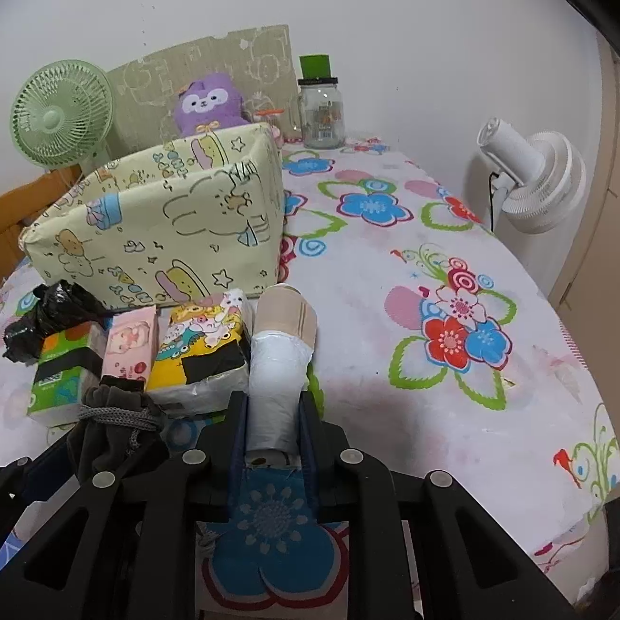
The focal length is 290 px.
### Tell me the distance between the camera and the yellow cartoon-print fabric basket at x=181, y=220. A rough figure will do.
about 160 mm

### Report the depth value at the white roll at x=282, y=356. A rough figure will do.
about 130 mm

### To pick up the white roll at x=282, y=356, how wide is it across? A rough figure will do.
about 21 mm

